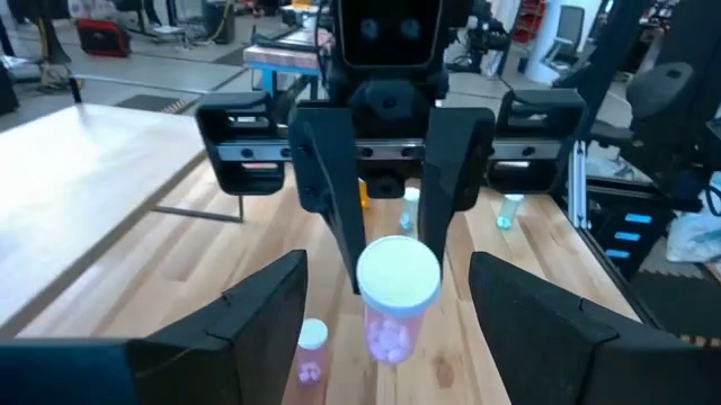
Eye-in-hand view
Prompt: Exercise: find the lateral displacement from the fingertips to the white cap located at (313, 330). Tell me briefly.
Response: It's 5.2 centimeters left.

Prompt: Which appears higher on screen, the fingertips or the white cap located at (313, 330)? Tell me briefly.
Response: In the frame, the fingertips appear higher than the white cap located at (313, 330).

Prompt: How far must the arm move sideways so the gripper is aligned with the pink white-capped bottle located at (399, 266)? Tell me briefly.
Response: 0.1 centimeters right or so.

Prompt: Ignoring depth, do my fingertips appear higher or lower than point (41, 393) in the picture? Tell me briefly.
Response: In the picture, the fingertips appear higher than point (41, 393).

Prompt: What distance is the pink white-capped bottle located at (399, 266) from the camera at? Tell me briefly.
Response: Its depth is about 11.0 centimeters.

